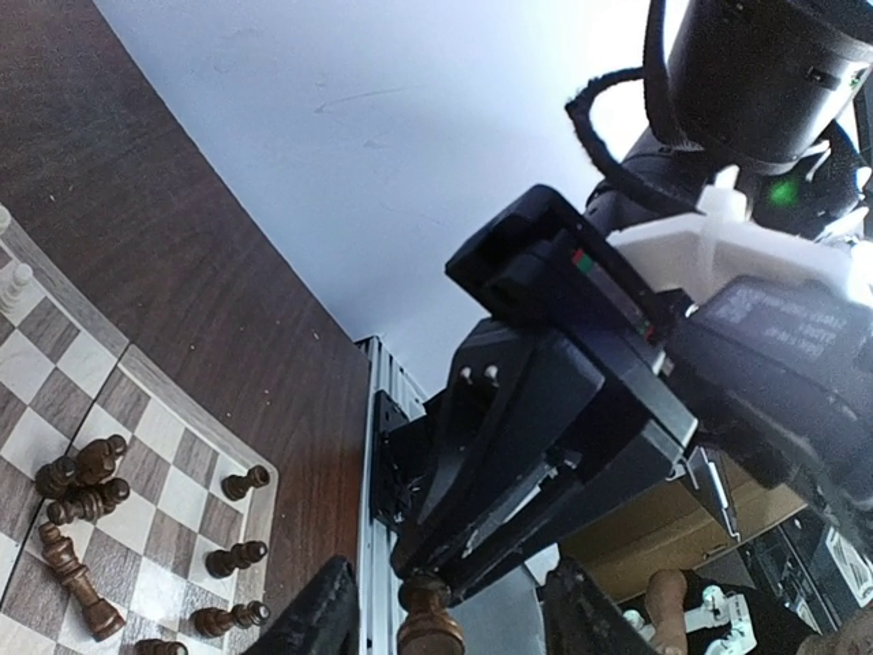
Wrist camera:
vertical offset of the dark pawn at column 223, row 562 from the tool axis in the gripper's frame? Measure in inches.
The up/down offset of the dark pawn at column 223, row 562 from the tool axis, in the tool frame, is 4.4 inches down.
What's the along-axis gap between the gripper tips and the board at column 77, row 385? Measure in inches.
Counting only the direction the gripper points, the board at column 77, row 385 is ahead of the jaw tips by 3.8 inches.
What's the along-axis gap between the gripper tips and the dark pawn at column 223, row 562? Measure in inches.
Counting only the direction the gripper points, the dark pawn at column 223, row 562 is ahead of the jaw tips by 3.1 inches.
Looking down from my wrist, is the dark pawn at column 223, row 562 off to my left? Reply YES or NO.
YES
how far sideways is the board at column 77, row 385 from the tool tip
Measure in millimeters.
Measured left/right from the fingertips, the board at column 77, row 385 sits 197 millimeters left.
